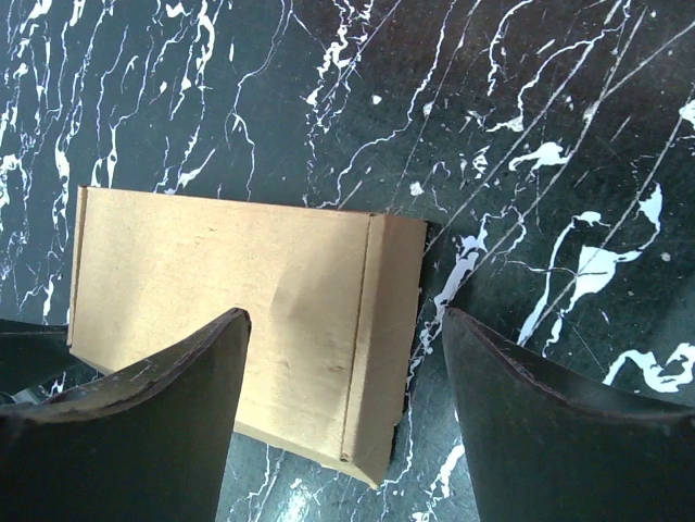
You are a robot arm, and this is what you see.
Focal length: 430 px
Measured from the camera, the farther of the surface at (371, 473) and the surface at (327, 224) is the surface at (371, 473).
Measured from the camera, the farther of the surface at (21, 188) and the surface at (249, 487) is the surface at (21, 188).
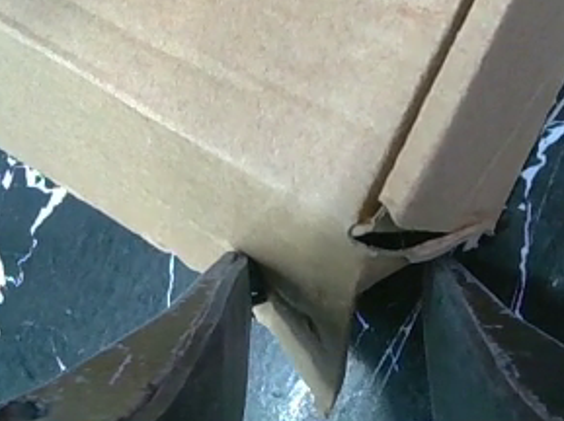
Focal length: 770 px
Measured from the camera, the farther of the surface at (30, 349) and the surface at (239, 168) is the surface at (30, 349).
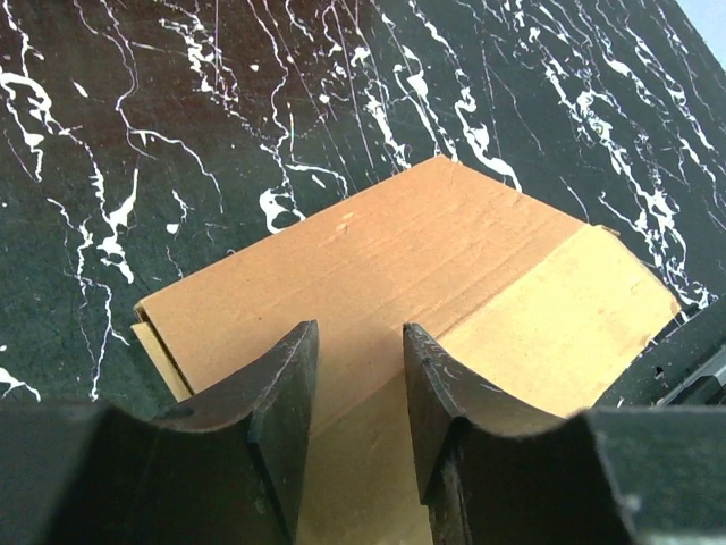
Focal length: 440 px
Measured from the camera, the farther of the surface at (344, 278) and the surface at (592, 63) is the surface at (592, 63).
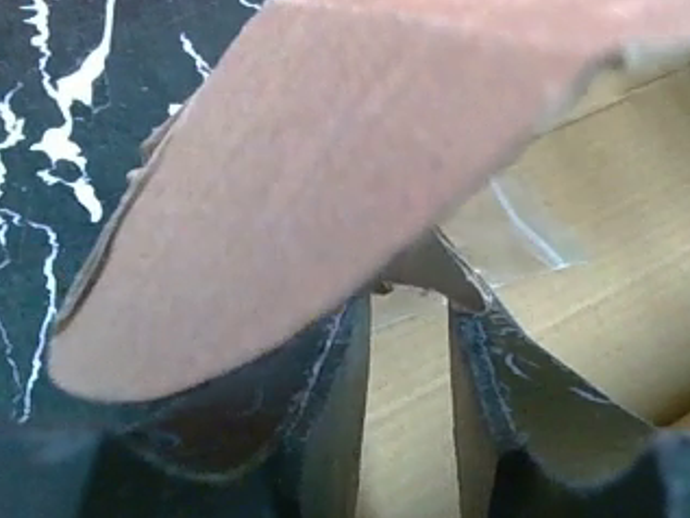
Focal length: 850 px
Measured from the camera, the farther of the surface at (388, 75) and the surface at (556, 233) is the surface at (556, 233).
